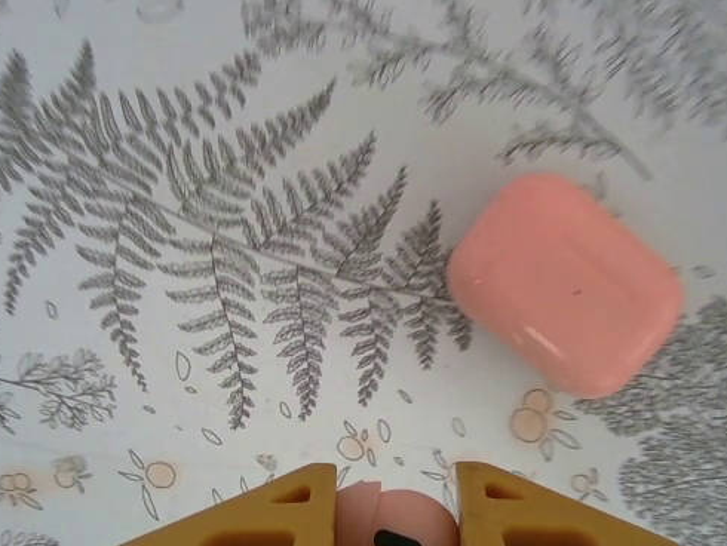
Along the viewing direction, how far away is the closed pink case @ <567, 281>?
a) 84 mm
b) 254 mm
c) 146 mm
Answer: c
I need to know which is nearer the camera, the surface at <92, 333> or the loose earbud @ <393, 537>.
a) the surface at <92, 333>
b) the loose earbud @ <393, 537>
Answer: b
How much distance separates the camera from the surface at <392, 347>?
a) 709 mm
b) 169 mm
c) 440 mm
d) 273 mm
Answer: b
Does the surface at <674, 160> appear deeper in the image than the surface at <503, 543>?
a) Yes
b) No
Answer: a
